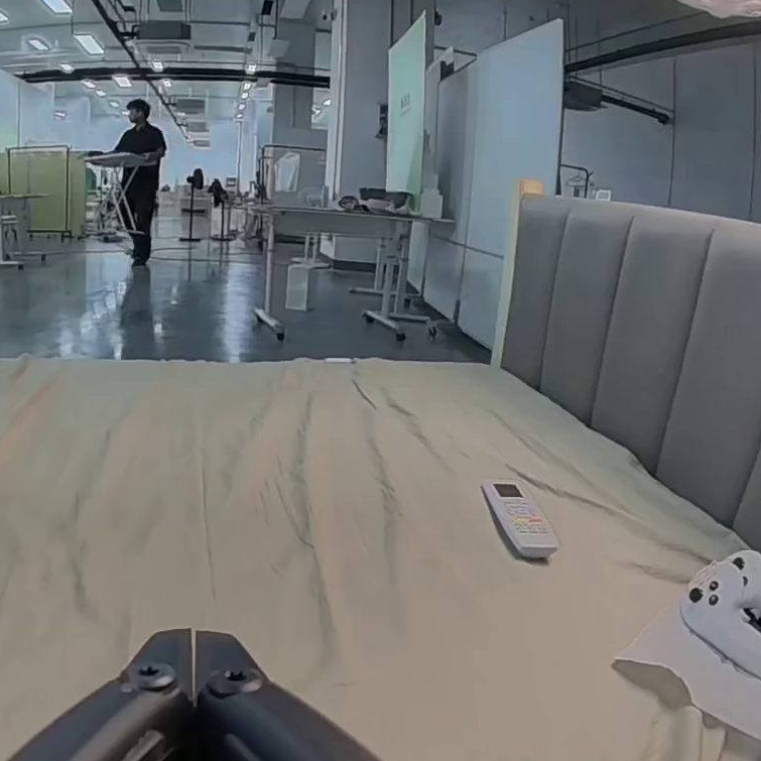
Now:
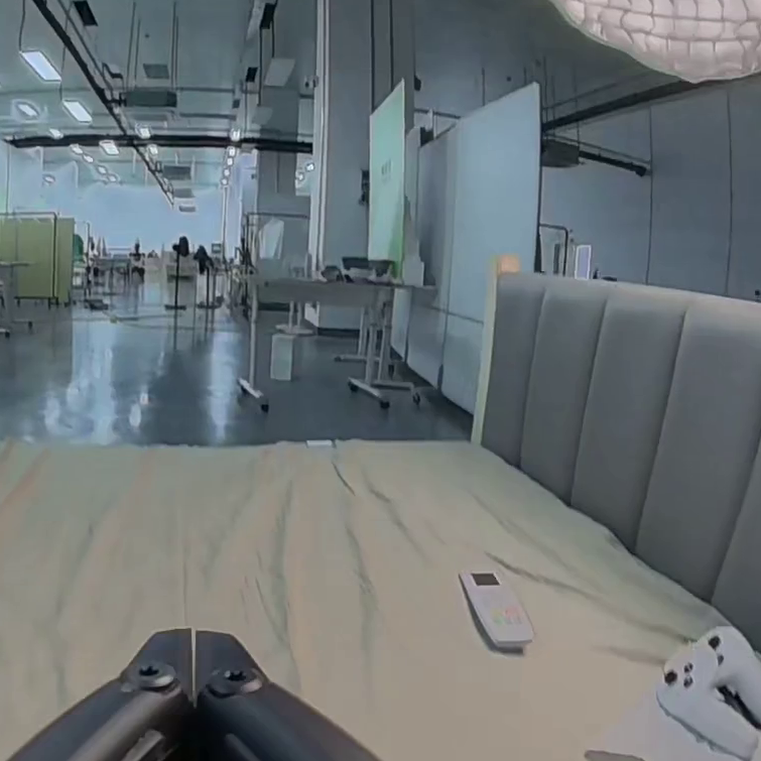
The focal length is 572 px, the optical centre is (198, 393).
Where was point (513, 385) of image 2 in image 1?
[534, 307]
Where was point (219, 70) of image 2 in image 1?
[234, 2]
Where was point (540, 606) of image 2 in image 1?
[564, 519]
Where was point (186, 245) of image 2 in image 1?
[201, 178]
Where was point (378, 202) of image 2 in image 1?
[396, 134]
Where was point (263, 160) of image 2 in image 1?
[279, 94]
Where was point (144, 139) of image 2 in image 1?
[157, 72]
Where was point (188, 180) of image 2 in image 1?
[203, 114]
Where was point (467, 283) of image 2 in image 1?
[486, 218]
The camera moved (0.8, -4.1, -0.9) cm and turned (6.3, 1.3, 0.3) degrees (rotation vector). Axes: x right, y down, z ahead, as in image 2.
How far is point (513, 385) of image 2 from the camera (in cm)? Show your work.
In image 1: (534, 307)
Lens distortion: too large to triangulate
Depth: about 95.0 cm
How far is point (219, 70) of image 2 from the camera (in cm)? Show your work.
In image 1: (234, 2)
Lens distortion: too large to triangulate
Depth: about 721.5 cm
